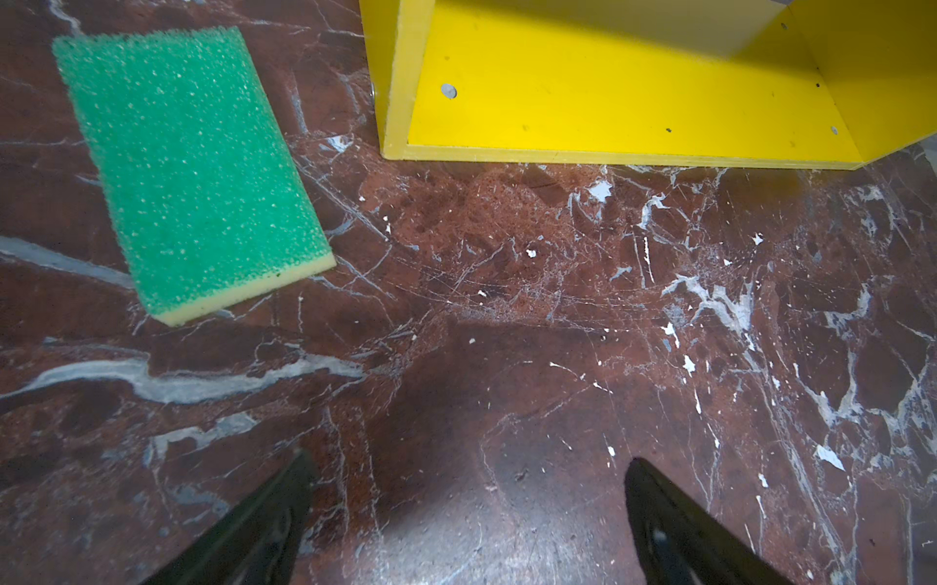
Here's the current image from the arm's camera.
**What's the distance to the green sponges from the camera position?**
14 centimetres.

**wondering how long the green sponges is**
12 centimetres.

